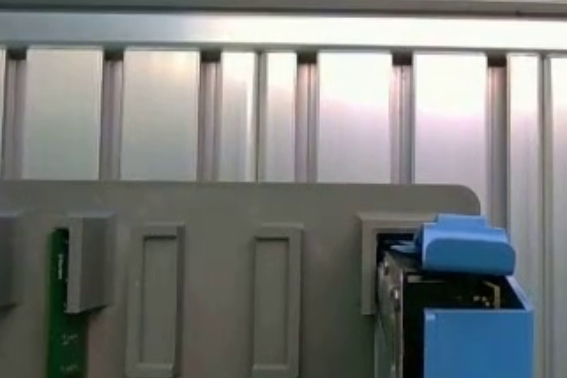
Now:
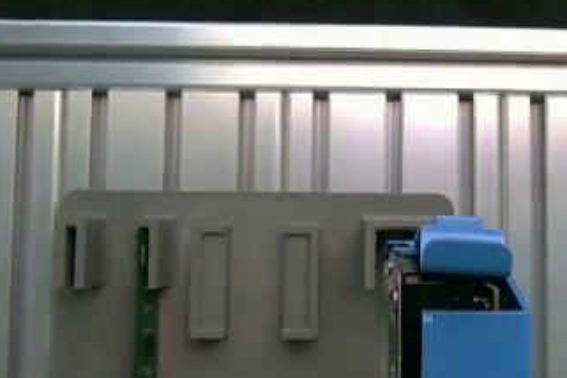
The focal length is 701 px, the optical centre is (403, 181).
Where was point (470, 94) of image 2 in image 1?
[503, 55]
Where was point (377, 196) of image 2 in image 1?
[378, 189]
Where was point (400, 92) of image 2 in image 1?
[410, 53]
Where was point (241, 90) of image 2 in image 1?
[202, 50]
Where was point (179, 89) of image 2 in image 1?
[121, 48]
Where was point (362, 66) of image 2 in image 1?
[362, 18]
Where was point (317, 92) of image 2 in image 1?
[302, 52]
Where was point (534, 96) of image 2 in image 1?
out of view
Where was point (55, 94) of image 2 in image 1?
out of view
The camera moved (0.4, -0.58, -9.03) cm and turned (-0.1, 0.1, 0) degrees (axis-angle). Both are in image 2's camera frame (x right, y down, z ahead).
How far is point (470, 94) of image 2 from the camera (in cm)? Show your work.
Same point in image 1: (503, 55)
Lens distortion: small
With the camera's turn undone = (503, 55) rotated by (0.1, -0.1, 0) degrees = (502, 54)
Parallax in y = 54 − 94 = -40 px
Pixels from centre = 54 − 181 = -127 px
Depth = (focal length × move down − pixels from centre × move ahead) / parallax = (701 × (-0.58) − (-127) × (-9.03)) / (-40) = (-406.58 − 1146.81) / (-40) = -1553.39 / (-40) = 38.8 cm
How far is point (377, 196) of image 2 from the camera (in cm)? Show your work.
Same point in image 1: (378, 189)
Lens distortion: small
With the camera's turn undone = (378, 189) rotated by (0.1, -0.1, 0) degrees = (377, 188)
Parallax in y = 188 − 196 = -8 px, too small to triangulate
Depth ≈ 37.2 cm
